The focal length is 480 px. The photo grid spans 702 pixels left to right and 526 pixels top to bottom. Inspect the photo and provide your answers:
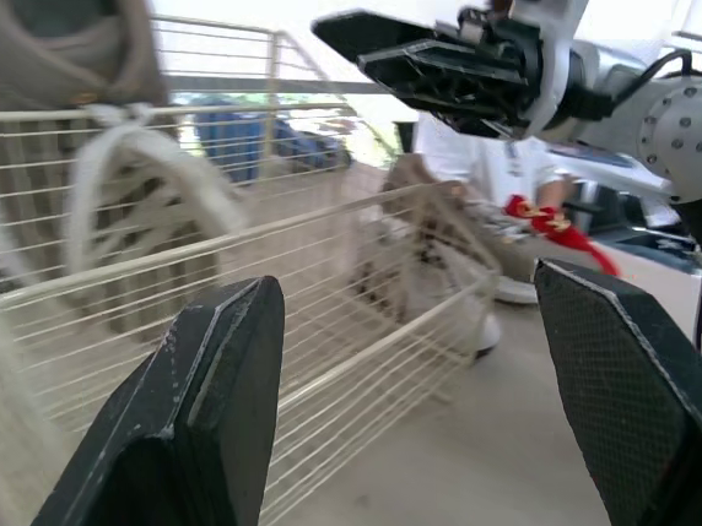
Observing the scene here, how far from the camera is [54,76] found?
8.06 inches

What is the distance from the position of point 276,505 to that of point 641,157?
28.2cm

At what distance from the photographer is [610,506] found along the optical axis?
0.073m

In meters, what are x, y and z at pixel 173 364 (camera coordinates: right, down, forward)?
(-0.023, 0.013, 0.064)

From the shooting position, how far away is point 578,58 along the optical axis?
0.837 feet

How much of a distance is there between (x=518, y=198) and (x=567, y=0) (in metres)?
0.388

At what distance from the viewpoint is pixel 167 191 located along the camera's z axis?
0.243m

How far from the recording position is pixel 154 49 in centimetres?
24.6

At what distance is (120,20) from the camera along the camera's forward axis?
0.223m

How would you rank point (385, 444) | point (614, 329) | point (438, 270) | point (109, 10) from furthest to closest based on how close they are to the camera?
point (438, 270) > point (385, 444) > point (109, 10) > point (614, 329)

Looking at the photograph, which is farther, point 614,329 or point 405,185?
point 405,185

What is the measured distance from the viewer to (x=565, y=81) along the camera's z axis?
0.811 ft

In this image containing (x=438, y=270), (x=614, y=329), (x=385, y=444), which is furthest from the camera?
(x=438, y=270)

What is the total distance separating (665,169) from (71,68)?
31.2 centimetres

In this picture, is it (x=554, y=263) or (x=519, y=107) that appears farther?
(x=519, y=107)

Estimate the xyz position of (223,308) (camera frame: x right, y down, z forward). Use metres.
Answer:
(-0.019, 0.007, 0.076)

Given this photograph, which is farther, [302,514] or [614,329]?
[302,514]

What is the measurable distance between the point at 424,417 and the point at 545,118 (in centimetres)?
20.2

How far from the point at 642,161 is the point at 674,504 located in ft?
0.891

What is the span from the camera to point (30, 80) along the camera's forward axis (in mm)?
199

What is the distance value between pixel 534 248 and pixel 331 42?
0.350 meters

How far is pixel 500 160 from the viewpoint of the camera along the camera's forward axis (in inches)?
44.58

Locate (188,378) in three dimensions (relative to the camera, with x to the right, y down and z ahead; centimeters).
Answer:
(-2.0, 1.4, 6.2)
